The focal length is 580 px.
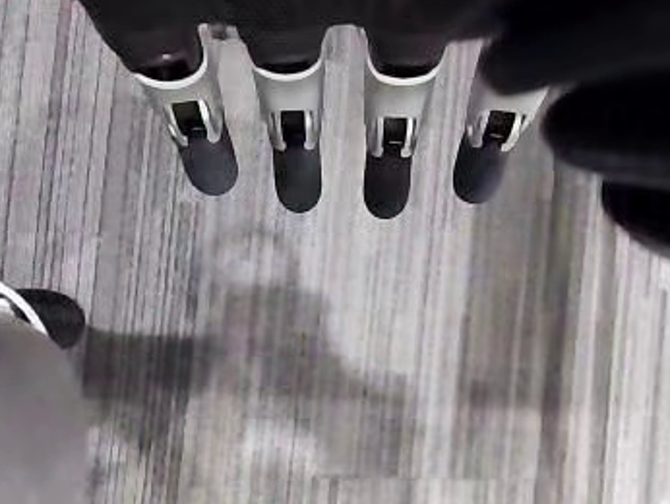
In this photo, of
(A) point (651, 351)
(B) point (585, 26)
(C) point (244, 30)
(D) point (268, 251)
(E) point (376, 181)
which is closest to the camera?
(B) point (585, 26)

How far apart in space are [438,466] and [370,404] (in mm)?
115

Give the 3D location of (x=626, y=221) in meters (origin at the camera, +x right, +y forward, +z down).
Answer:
(0.042, 0.084, -0.004)

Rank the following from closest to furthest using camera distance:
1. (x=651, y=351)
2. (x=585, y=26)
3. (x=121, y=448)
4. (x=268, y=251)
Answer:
(x=585, y=26)
(x=121, y=448)
(x=268, y=251)
(x=651, y=351)

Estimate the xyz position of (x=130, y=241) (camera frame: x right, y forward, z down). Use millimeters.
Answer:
(-200, 602, -8)

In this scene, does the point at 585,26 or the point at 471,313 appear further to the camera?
the point at 471,313

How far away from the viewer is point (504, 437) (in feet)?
2.266

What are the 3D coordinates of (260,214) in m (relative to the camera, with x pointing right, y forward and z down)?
(-0.078, 0.643, -0.038)

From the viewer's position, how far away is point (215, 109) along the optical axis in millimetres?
143

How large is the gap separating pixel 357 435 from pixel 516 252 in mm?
300

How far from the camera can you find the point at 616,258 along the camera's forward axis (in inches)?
30.68

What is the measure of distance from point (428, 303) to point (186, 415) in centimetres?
29.8

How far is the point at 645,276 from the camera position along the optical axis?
2.593ft

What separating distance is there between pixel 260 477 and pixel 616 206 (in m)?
0.587

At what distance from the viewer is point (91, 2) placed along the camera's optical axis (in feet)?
0.282

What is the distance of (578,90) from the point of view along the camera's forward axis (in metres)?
0.076

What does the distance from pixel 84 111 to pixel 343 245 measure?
28.5cm

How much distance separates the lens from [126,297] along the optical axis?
59.4cm

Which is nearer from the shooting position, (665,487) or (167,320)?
(167,320)

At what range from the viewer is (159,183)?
24.36 inches

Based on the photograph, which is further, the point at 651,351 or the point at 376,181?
the point at 651,351

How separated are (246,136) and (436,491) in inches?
17.74

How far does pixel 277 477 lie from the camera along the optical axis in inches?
23.93
